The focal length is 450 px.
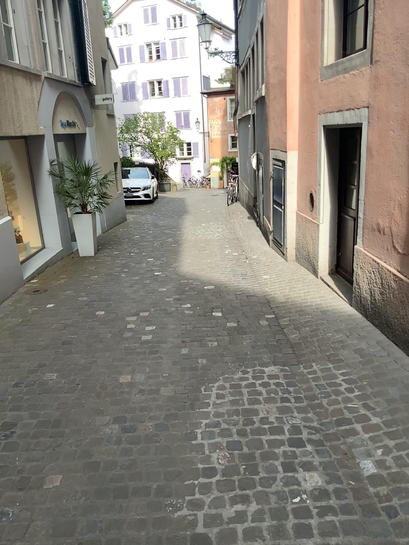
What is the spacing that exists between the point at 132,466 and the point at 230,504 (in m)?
0.55

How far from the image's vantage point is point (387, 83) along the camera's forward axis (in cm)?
320

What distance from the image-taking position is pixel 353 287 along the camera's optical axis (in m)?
4.15

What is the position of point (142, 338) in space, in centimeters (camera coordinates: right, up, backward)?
(-52, -62, -390)

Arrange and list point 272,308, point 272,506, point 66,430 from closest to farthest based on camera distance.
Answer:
point 272,506 → point 66,430 → point 272,308

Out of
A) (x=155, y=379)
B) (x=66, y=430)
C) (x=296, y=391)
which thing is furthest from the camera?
(x=155, y=379)

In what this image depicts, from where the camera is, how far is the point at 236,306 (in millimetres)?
4602

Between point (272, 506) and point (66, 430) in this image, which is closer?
point (272, 506)

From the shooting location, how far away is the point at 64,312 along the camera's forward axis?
179 inches

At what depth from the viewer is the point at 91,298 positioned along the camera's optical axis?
500 cm

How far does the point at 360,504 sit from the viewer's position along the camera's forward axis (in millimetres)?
2012

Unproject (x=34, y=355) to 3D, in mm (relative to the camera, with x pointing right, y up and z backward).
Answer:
(-1352, -710, -3607)

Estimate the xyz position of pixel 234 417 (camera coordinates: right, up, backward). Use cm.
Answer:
(18, -90, -270)

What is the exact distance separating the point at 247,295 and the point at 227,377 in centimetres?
181

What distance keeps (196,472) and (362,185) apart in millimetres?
2656

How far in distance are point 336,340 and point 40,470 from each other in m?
2.33

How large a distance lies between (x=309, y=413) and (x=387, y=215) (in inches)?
63.6

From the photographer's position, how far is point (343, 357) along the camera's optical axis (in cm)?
331

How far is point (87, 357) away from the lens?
3543 mm

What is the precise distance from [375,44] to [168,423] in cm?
305

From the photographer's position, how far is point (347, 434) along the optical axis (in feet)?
8.13

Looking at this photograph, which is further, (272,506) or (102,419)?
(102,419)

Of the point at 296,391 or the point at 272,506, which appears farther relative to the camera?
the point at 296,391
